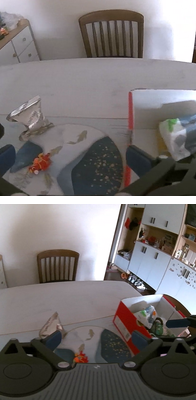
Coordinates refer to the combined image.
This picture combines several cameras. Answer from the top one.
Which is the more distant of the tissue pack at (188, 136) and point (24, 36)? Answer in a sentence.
The farther one is point (24, 36).
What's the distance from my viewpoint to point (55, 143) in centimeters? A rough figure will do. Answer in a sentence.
Point (55, 143) sits about 38 centimetres away.
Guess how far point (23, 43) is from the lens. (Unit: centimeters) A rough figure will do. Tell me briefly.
About 114 centimetres.
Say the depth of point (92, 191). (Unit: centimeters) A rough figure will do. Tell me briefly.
Around 29 centimetres.
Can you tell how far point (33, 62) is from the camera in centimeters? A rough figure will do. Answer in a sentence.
The depth is 69 centimetres.
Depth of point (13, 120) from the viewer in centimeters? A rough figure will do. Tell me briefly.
Around 38 centimetres.
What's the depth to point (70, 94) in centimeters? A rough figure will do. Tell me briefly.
Approximately 51 centimetres.
